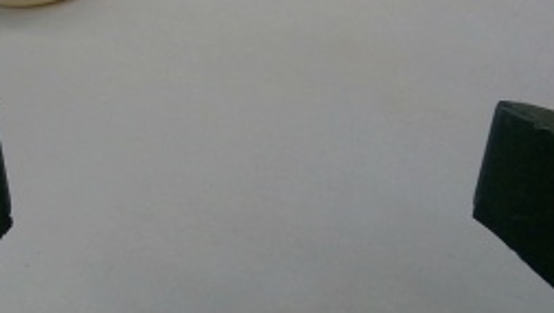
d_depth(the spot at pixel (546,53), the spot at pixel (266,191)) (metres)	0.079
the spot at pixel (117,84) depth (from camera) (metres)	0.247
depth order the spot at pixel (322,171) vs the spot at pixel (149,268) - farther	spot at pixel (322,171)
the spot at pixel (40,235) camera distance (metres)	0.168
the spot at pixel (329,29) distance from lens (metres)	0.292
